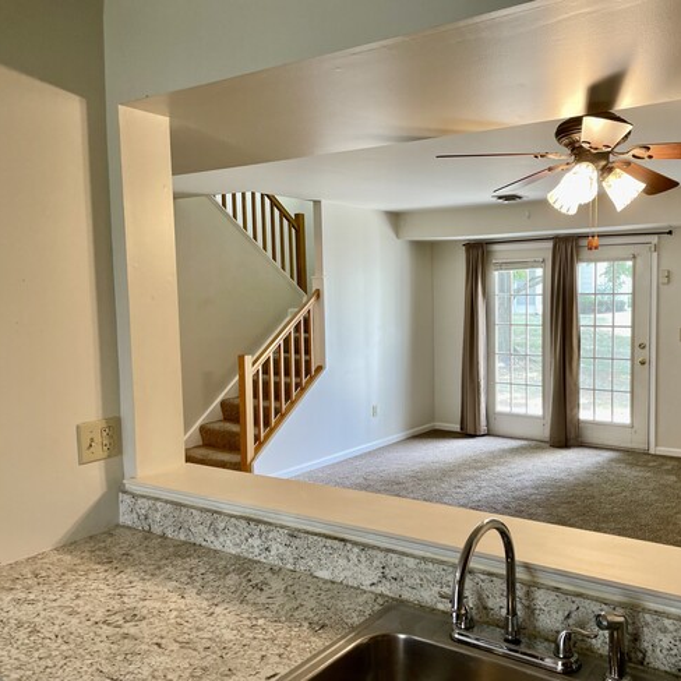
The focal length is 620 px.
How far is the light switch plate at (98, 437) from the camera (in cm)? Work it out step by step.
Endpoints: (98, 419), (98, 461)
Real size ≈ 11.5 cm
Size in the image = 461 - 419 = 42 px
Depth = focal length * real size / size in the image = 620 * 11.5 / 42 = 169.8 cm
